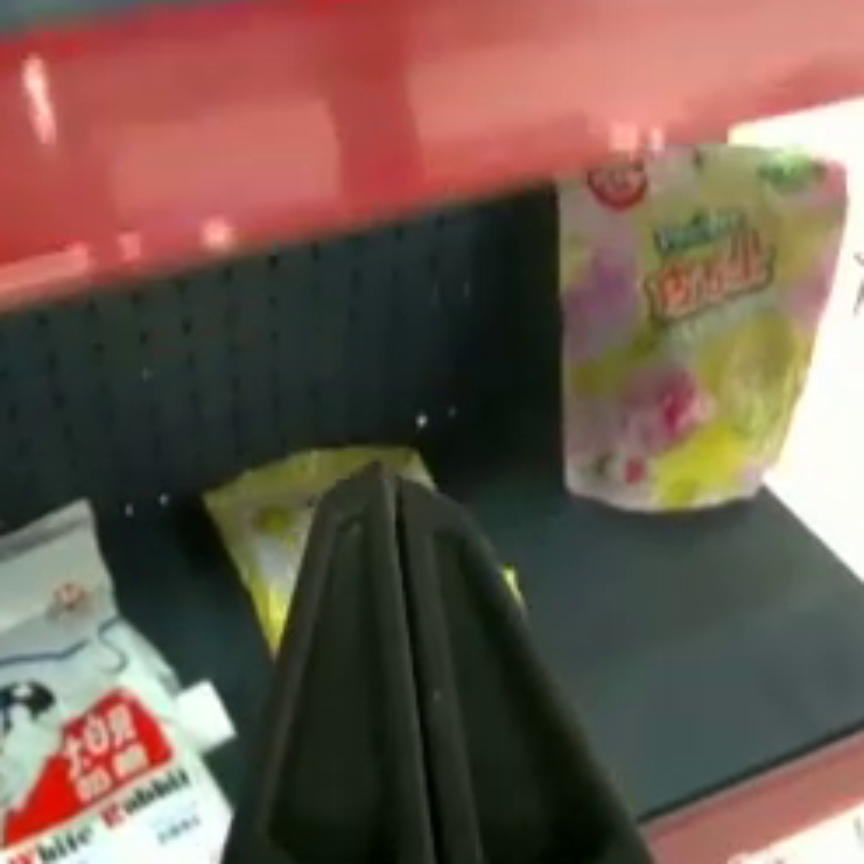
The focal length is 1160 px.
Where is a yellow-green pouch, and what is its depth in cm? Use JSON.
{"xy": [694, 306], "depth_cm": 63.3}
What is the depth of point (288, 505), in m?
0.671
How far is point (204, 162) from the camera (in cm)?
20.1
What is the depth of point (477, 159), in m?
0.219
